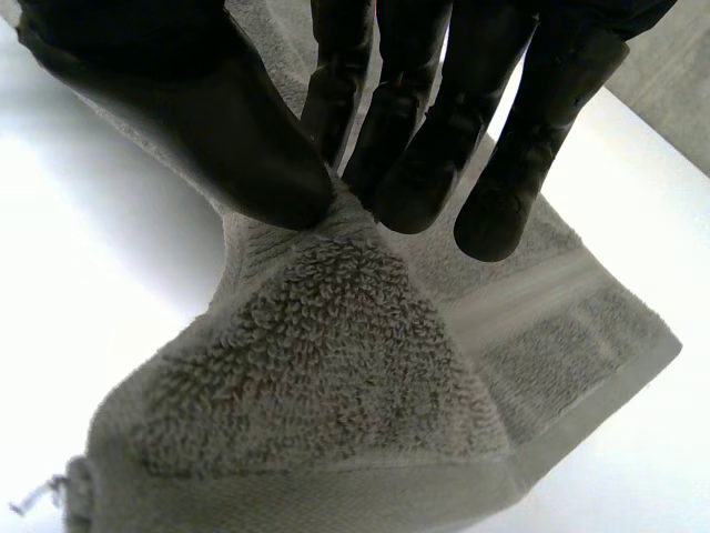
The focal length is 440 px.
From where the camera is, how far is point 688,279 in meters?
0.426

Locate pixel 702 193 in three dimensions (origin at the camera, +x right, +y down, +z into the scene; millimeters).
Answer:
(436, -86, 536)

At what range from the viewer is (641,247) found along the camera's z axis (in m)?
0.434

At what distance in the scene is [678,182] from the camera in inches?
21.11

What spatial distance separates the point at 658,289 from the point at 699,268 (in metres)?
0.081

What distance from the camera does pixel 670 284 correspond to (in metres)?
0.412

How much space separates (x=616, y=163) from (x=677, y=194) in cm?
8.2

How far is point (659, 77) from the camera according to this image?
1.958 ft

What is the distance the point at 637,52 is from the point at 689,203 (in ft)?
0.821

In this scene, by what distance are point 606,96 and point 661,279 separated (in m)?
0.350

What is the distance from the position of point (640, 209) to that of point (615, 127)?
16.3cm

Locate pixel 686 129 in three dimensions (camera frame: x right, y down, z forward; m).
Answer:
(0.452, -0.180, 0.584)

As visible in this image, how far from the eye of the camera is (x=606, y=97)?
0.633 m

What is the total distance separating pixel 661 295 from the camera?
15.74 inches

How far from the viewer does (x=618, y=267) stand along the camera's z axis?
403 mm

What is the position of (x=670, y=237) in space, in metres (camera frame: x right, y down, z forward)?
(0.340, -0.027, 0.461)

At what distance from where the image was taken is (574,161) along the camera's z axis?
0.490 meters
